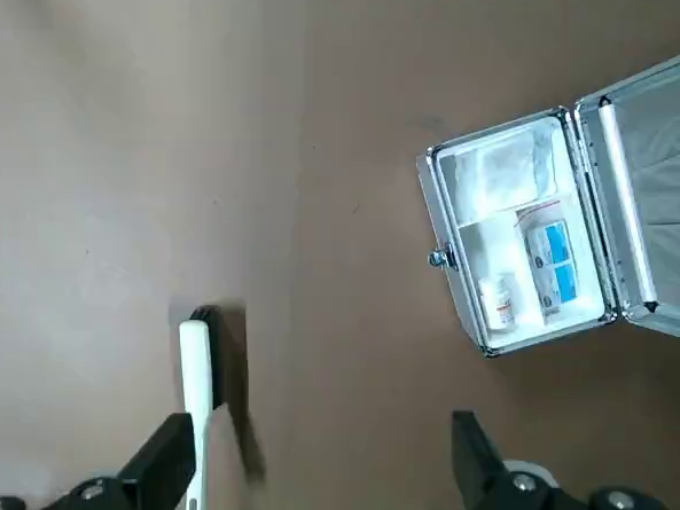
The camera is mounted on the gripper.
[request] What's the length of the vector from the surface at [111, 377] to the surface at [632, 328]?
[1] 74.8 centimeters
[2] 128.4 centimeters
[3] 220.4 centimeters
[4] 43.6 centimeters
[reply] [1]
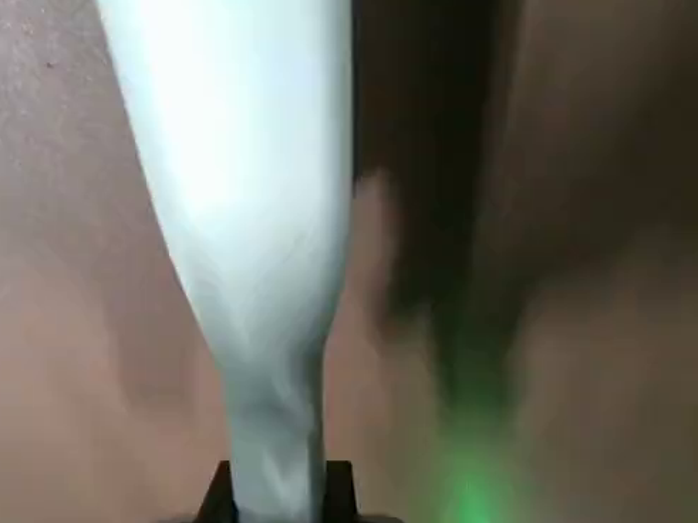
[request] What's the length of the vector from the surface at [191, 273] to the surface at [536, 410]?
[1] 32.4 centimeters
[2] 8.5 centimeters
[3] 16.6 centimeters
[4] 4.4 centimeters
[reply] [3]
